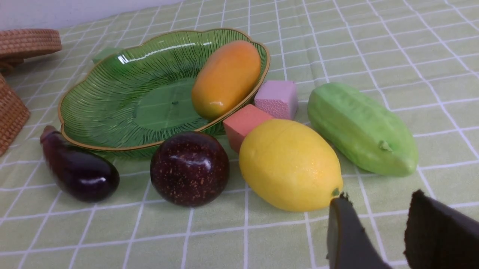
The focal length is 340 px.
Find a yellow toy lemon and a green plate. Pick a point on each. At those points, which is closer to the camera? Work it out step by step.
Yellow toy lemon: at (290, 167), depth ≈ 25.2 cm
Green plate: at (125, 108), depth ≈ 44.4 cm
Depths: 25.2 < 44.4
Closer to the camera: yellow toy lemon
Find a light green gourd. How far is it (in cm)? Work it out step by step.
Position in the image: (365, 130)
Opposite edges: (346, 156), (381, 105)
Span in the image = √((381 − 346)² + (156 − 105)²) = 62 px
True span ≈ 5.4 cm
Distance from the camera = focal length × true span ÷ span in the image = 340 × 5.4 ÷ 62 = 29.6 cm
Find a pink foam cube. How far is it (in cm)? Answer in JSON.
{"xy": [277, 95], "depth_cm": 35.0}
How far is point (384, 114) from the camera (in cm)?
28.6
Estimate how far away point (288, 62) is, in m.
0.472
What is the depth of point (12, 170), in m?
0.396
